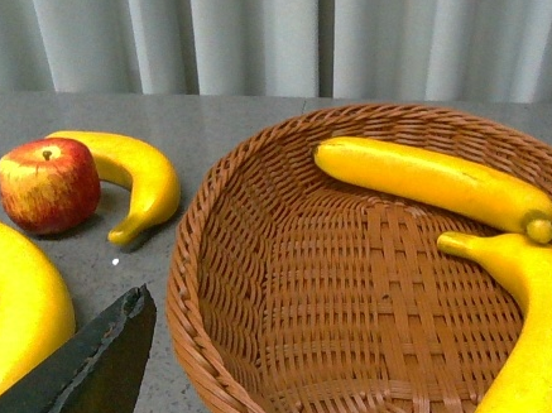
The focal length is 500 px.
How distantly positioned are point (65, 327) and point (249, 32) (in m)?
0.469

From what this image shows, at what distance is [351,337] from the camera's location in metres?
0.290

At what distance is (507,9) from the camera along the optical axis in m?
0.584

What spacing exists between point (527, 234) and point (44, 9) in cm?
59.7

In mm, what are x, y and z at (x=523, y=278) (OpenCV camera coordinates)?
(145, 42, 288)

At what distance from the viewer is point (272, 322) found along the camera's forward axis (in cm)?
30.0

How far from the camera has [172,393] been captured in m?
0.275

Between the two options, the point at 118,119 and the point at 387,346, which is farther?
the point at 118,119

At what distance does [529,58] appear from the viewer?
59.4 cm

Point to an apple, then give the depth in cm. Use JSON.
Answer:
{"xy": [51, 186], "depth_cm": 37.3}

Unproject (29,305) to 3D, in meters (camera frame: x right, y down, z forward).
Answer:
(-0.133, 0.053, 0.280)

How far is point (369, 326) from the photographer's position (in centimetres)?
29.7

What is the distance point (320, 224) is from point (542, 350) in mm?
188

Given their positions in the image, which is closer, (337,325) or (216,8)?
(337,325)

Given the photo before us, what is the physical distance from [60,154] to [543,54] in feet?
1.786

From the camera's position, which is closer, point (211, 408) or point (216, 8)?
point (211, 408)

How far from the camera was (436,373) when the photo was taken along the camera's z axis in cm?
26.8

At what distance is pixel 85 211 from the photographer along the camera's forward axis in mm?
399
